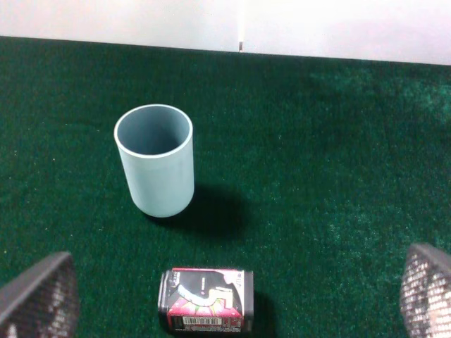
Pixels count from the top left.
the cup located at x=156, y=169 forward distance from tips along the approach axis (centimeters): 25.4
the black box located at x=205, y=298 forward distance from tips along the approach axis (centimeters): 18.4
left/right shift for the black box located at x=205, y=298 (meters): 0.019 left
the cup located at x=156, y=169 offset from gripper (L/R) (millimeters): 65 left
